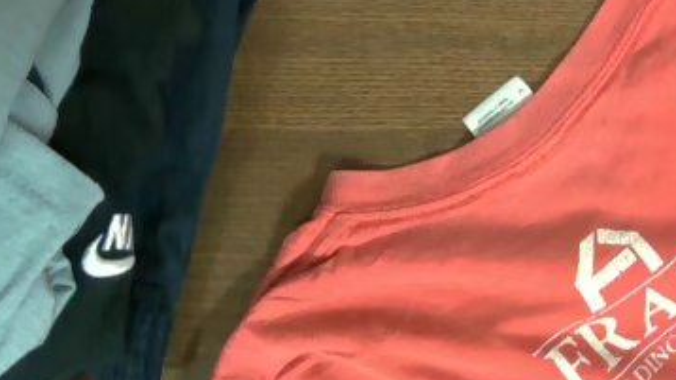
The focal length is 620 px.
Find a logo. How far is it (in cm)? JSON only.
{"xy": [102, 267], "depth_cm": 23.6}
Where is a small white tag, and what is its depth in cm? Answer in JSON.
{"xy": [512, 95], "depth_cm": 28.5}
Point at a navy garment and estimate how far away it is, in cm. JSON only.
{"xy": [110, 333], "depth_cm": 24.1}
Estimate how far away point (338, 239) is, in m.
0.273
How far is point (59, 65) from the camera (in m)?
0.213
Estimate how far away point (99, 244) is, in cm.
23.5
